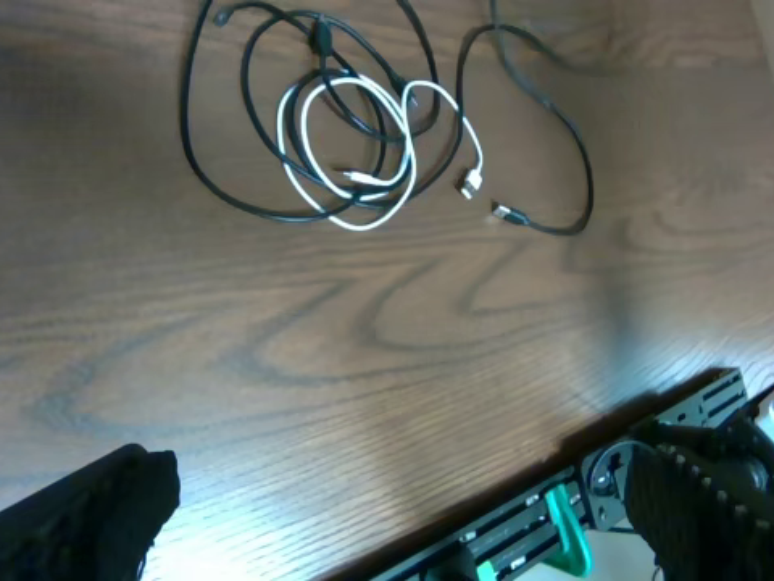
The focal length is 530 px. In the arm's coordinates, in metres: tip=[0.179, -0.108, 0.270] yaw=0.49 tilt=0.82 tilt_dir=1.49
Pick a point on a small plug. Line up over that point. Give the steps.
Small plug: pixel (510, 215)
Spot straight below the gripper: (181, 420)
Offset right in the image ≈ 0.276 m
Offset up in the image ≈ 0.187 m
Image right, in the arm's axes = (cos(yaw), sin(yaw)) = (cos(0.49), sin(0.49)) = (0.882, 0.471)
Image up, in the arm's axes = (-sin(yaw), cos(yaw)) = (-0.471, 0.882)
Move = offset right · image right + offset up · image up = 0.276 · (0.882, 0.471) + 0.187 · (-0.471, 0.882) = (0.155, 0.295) m
Target = tip + move = (0.179, -0.108) + (0.155, 0.295) = (0.334, 0.187) m
Distance to move = √(0.155² + 0.295²) = 0.333 m
Lined up before moving (within 0.02 m)? 0.333 ≥ 0.02, so no
